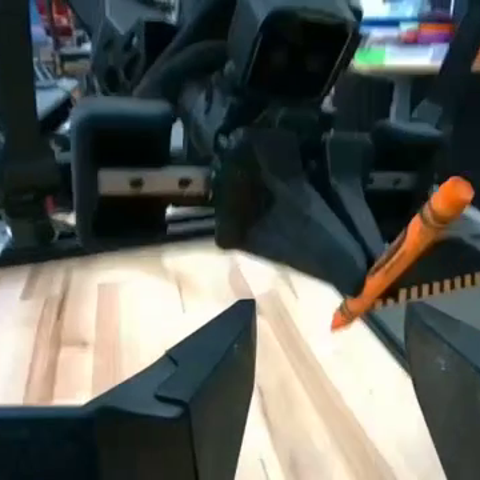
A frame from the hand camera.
To line the hand up with the orange crayon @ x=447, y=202, how far left or right, and how far up or down? Give it in centimeters.
3.1 right and 2.7 up
Along the line the hand is pointing, how far ahead of the fingertips does the orange crayon lie? Give it in centimeters.
1.5
